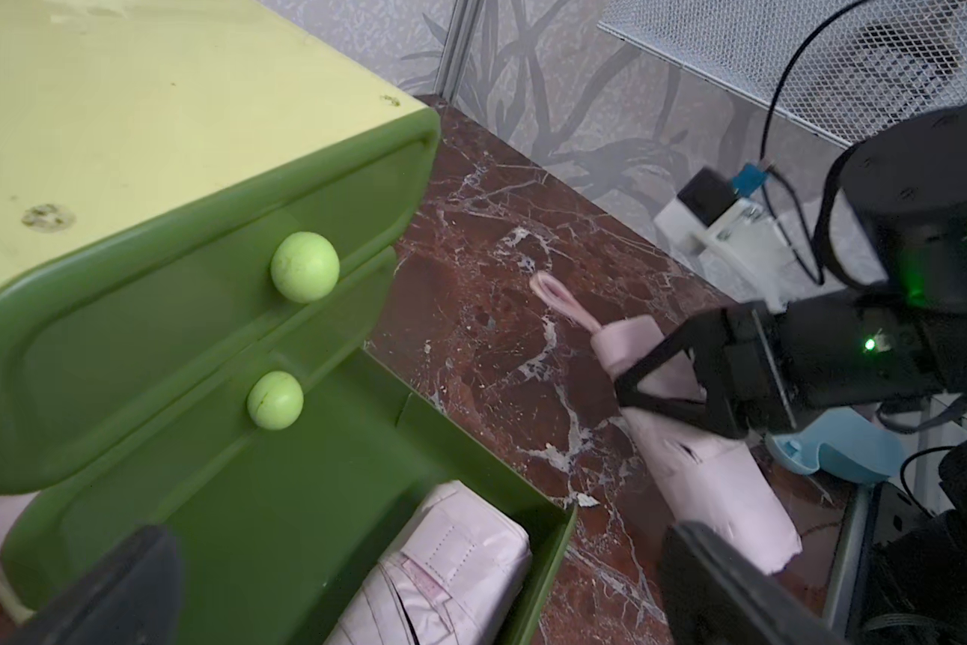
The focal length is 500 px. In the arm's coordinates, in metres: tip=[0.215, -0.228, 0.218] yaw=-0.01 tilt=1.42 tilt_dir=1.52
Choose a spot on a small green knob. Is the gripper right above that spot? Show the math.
Small green knob: at (304, 261)
Going straight down, the gripper lands at: (419, 549)
Gap right in the picture ~ -0.036 m
Gap up in the picture ~ 0.092 m
Picture right, in the arm's axes = (cos(yaw), sin(yaw)) = (cos(-0.01), sin(-0.01)) = (1.000, -0.010)
Picture up, in the arm's axes = (-sin(yaw), cos(yaw)) = (0.010, 1.000)
Move = gap right * picture right + gap up * picture up = -0.036 * (1.000, -0.010) + 0.092 * (0.010, 1.000) = (-0.035, 0.092) m
Goal = tip + move = (0.215, -0.228) + (-0.035, 0.092) = (0.180, -0.136) m
Length of the move = sqrt((-0.035)**2 + 0.092**2) = 0.098 m
Lined up (within 0.02 m)? 0.098 >= 0.02, so no
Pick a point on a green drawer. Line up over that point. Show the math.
Green drawer: at (109, 330)
Going straight down, the gripper lands at: (419, 549)
Gap right in the picture ~ -0.076 m
Gap up in the picture ~ 0.045 m
Picture right, in the arm's axes = (cos(yaw), sin(yaw)) = (cos(-0.01), sin(-0.01)) = (1.000, -0.010)
Picture up, in the arm's axes = (-sin(yaw), cos(yaw)) = (0.010, 1.000)
Move = gap right * picture right + gap up * picture up = -0.076 * (1.000, -0.010) + 0.045 * (0.010, 1.000) = (-0.076, 0.046) m
Goal = tip + move = (0.215, -0.228) + (-0.076, 0.046) = (0.139, -0.182) m
Length of the move = sqrt((-0.076)**2 + 0.046**2) = 0.089 m
Lined up already (within 0.02 m)? 0.089 >= 0.02, so no
